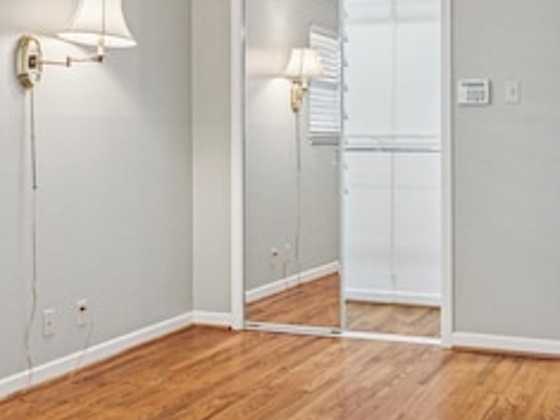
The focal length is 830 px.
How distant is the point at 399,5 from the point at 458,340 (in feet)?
7.27

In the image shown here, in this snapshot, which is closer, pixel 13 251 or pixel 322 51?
pixel 13 251

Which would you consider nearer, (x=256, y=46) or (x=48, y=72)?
(x=48, y=72)

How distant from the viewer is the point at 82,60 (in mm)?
4376

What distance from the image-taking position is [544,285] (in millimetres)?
4449

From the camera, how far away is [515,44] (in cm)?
444

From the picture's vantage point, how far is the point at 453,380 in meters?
4.12

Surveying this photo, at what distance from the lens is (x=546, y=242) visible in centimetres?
442

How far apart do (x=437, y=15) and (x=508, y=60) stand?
39.0 inches

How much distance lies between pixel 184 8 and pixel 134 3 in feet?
1.66

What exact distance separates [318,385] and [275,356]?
0.60m

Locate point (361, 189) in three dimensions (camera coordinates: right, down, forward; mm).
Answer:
(566, -143, 5663)

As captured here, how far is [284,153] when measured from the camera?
532 centimetres

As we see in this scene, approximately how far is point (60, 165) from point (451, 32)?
2226mm

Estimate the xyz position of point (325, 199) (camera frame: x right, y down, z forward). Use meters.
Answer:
(0.30, -0.07, 5.33)

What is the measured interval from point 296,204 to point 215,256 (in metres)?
0.61

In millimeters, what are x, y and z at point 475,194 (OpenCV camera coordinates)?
(1110, -89, 4590)

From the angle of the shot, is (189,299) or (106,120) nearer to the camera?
(106,120)

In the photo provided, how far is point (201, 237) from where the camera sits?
5404 mm

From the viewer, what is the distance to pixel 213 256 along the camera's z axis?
17.7 ft

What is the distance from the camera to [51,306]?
429 cm
